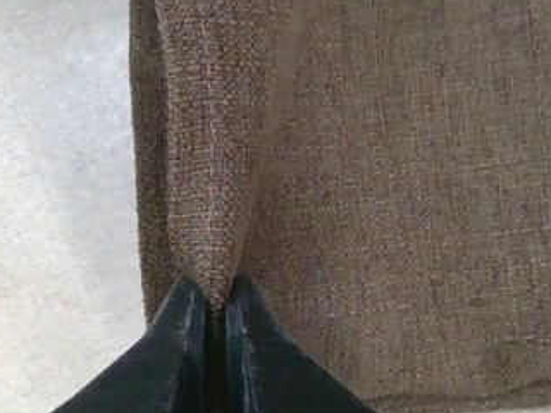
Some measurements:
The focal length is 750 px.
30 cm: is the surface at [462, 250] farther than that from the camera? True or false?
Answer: False.
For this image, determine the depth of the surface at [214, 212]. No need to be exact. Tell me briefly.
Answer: Its depth is about 14 cm.
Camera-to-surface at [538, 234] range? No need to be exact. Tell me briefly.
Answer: Close to 17 cm.
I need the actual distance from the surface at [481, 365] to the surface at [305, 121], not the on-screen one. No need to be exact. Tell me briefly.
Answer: About 7 cm, straight-line.
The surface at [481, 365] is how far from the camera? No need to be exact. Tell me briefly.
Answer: Close to 18 cm.
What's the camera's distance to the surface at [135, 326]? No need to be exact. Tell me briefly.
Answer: Close to 21 cm.
